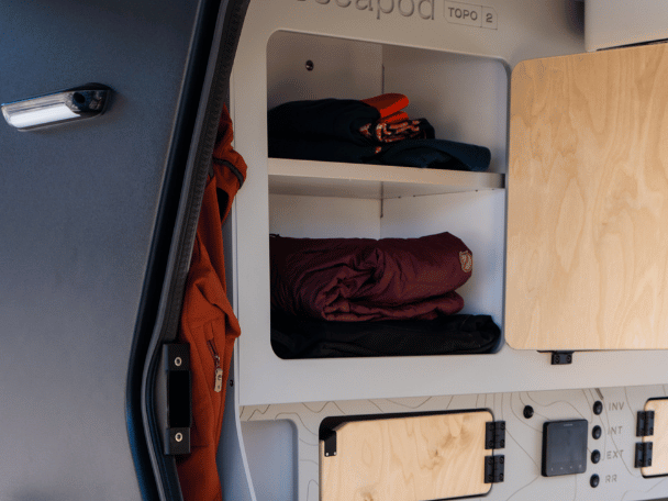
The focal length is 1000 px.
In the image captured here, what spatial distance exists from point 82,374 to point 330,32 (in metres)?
1.05

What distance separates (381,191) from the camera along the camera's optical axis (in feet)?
9.59

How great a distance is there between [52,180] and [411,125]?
1112 millimetres

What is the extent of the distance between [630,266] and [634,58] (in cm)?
50

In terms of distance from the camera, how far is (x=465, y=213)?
2685 millimetres

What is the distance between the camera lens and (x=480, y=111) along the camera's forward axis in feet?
8.71

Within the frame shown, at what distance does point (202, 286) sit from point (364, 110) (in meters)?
0.80

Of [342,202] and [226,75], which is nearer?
[226,75]

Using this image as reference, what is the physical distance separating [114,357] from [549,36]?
159 cm

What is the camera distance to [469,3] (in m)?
2.51

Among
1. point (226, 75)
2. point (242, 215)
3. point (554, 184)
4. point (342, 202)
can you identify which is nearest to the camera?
point (226, 75)

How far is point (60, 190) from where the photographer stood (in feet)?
5.54

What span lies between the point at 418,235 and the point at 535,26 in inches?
25.5

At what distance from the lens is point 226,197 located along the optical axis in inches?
78.8

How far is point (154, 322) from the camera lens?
5.13ft

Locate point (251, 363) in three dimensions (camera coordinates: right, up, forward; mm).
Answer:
(-176, -239, 2113)

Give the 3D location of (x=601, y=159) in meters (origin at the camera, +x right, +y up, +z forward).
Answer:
(0.65, 0.22, 2.45)

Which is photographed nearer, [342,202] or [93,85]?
[93,85]

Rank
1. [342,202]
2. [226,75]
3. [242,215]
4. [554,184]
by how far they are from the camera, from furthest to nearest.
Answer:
1. [342,202]
2. [554,184]
3. [242,215]
4. [226,75]

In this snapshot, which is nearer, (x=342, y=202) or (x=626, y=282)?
(x=626, y=282)

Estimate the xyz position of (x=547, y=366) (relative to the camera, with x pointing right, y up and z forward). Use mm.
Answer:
(545, -296, 2559)

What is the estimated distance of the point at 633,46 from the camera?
251cm

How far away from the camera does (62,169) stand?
1690mm
